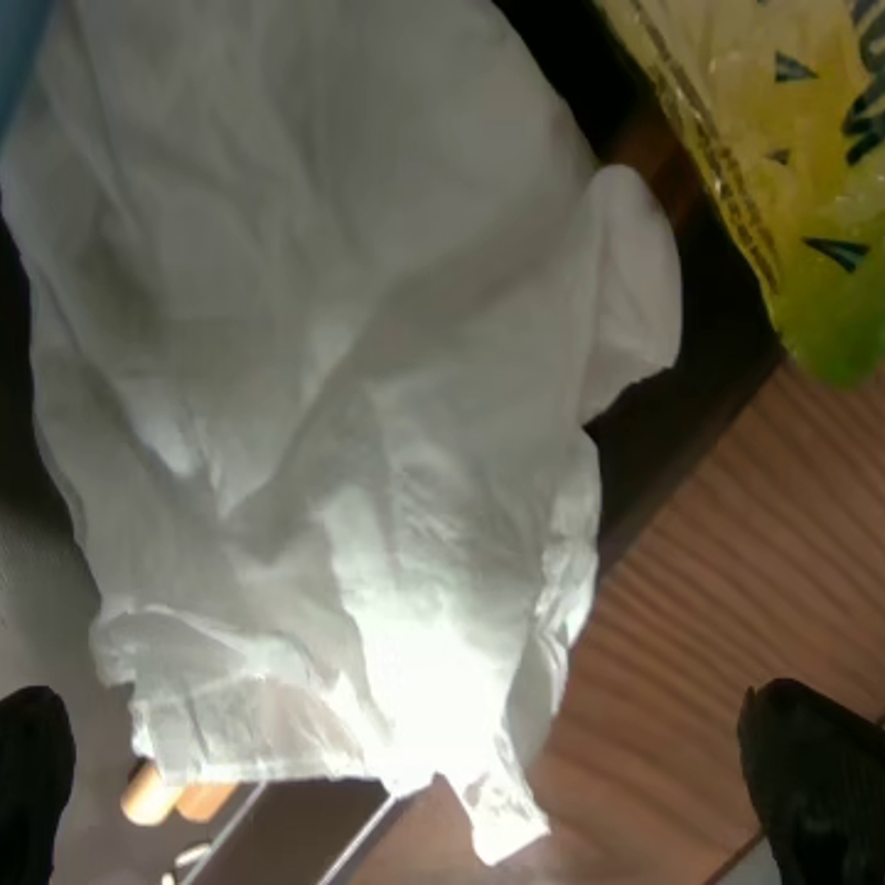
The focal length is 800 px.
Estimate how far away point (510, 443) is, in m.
0.086
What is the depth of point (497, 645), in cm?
9.5
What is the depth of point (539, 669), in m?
0.101
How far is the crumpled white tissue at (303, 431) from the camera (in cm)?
8.8
